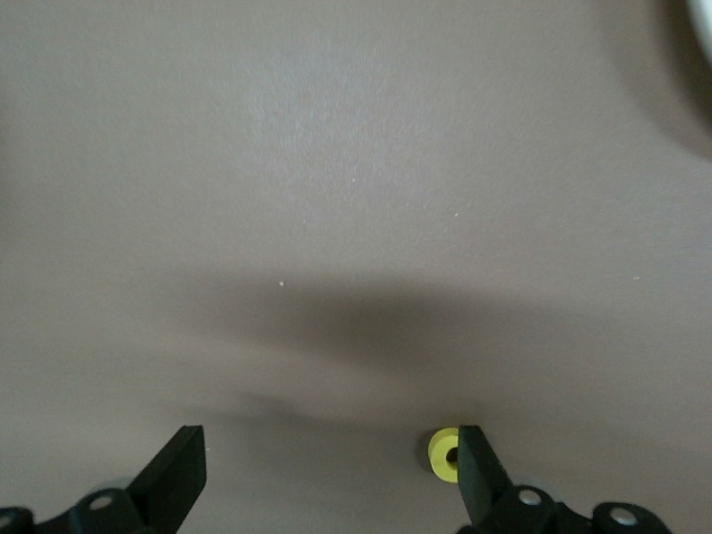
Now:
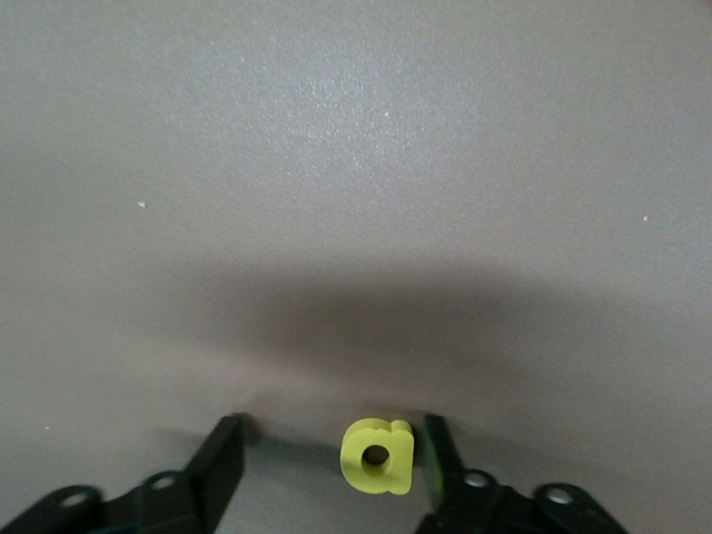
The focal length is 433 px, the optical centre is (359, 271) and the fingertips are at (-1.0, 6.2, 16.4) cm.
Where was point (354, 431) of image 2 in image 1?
[440, 438]
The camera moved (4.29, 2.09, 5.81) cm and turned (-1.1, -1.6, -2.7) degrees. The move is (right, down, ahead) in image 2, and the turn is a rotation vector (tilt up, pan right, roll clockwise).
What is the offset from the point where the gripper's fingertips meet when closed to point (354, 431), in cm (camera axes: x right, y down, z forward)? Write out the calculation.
In image 1: (440, 438)
Lens distortion: small
Corrected for the turn = (440, 438) rotated by (1.1, 1.6, 2.7) degrees = (444, 433)
Parallax in x = 444 - 354 = 90 px
Pixels from centre = 444 - 359 = 85 px
Depth = (focal length * move right - pixels from centre * move ahead) / parallax = (433 * 4.29 - 85 * 5.81) / 90 = (1857.57 - 493.85) / 90 = 1363.72 / 90 = 15.2 cm
Right of the camera = (x - centre x) * depth / focal length = (354 - 359) * 15.2 / 433 = -0.2 cm
Down from the camera = (y - centre y) * depth / focal length = (431 - 271) * 15.2 / 433 = 5.6 cm
Offset = (right, down, depth) - fingertips = (-0.2, 5.6, 15.2) - (-1.0, 6.2, 16.4) = (0.8, -0.6, -1.2) cm
Would the fingertips close on that exact spot? yes
